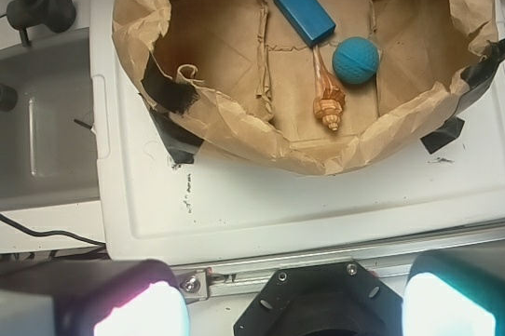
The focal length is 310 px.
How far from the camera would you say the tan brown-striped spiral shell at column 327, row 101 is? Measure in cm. It's 26.3 cm away.
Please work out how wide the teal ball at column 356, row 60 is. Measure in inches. Looks like 1.6 in.
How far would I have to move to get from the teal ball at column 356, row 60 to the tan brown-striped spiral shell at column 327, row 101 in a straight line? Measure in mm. My estimate is 41 mm.
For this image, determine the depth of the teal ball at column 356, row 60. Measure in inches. The teal ball at column 356, row 60 sits about 10.0 in away.
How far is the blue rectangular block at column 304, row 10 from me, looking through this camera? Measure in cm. That's 28.1 cm.
